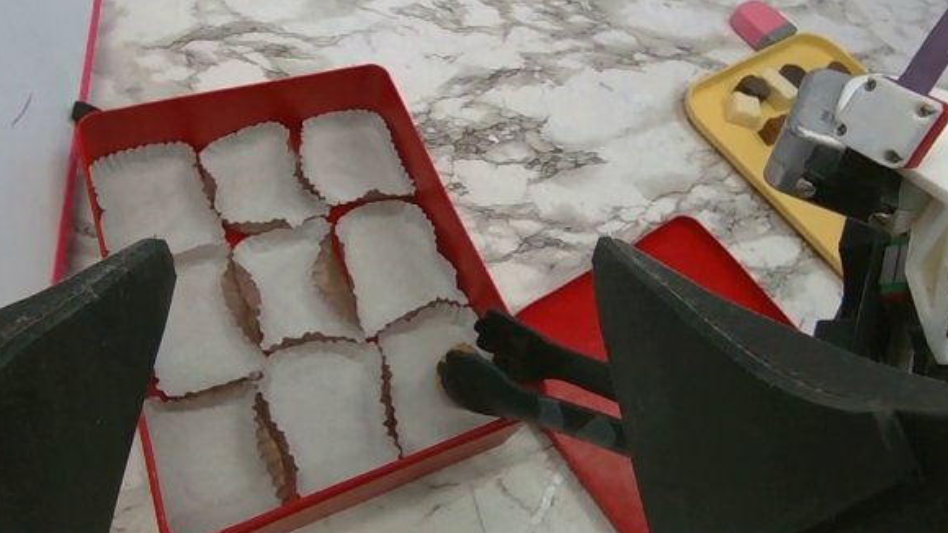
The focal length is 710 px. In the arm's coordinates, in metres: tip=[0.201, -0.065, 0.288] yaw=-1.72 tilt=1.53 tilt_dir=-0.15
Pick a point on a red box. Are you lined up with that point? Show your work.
Red box: at (193, 118)
Spot straight below the gripper: (304, 499)
Gap right in the image ≈ -0.091 m
Gap up in the image ≈ 0.226 m
Image right, in the arm's axes = (cos(yaw), sin(yaw)) = (cos(-1.72), sin(-1.72)) = (-0.149, -0.989)
Image up, in the arm's axes = (-sin(yaw), cos(yaw)) = (0.989, -0.149)
Move = gap right × image right + gap up × image up = -0.091 × (-0.149, -0.989) + 0.226 × (0.989, -0.149) = (0.237, 0.056) m
New position = tip + move = (0.201, -0.065) + (0.237, 0.056) = (0.438, -0.009) m
Distance to move = √(0.237² + 0.056²) = 0.244 m
Lined up (within 0.02 m)? 0.244 ≥ 0.02, so no
